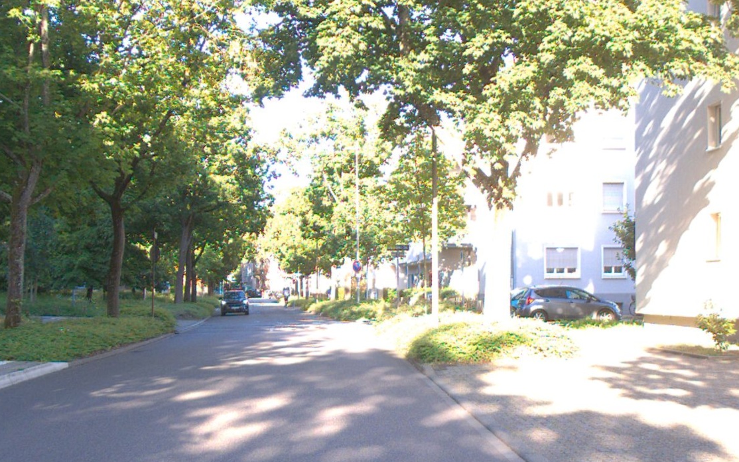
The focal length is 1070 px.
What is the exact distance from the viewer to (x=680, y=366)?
1772 centimetres

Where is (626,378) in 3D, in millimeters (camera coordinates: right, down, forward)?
(3930, 2146, 16309)

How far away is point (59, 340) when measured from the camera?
22481 mm

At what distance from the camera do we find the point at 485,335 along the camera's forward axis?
2026cm

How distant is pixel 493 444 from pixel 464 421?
176cm

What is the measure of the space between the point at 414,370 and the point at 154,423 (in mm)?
8249

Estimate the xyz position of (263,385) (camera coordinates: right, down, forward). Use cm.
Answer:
(-160, 222, 1598)

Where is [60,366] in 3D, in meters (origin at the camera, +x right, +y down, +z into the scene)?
(-5.99, 2.49, 20.57)

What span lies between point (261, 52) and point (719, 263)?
12783 millimetres

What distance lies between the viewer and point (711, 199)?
28.1 metres

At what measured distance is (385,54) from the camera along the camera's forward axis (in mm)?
22118

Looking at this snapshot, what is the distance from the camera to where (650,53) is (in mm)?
18595

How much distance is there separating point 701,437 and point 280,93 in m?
18.5

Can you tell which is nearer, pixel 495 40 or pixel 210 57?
pixel 495 40

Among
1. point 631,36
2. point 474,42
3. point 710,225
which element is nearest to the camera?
point 631,36

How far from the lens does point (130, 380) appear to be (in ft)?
56.5

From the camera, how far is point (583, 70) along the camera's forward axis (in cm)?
1846

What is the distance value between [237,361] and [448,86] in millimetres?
6636

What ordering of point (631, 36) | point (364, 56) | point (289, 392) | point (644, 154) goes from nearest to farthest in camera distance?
point (289, 392) → point (631, 36) → point (364, 56) → point (644, 154)

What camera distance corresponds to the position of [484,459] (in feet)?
31.0

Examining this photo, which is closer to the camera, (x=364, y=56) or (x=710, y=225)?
(x=364, y=56)

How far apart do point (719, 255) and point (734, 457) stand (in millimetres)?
19558

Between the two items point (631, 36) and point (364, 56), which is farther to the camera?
point (364, 56)
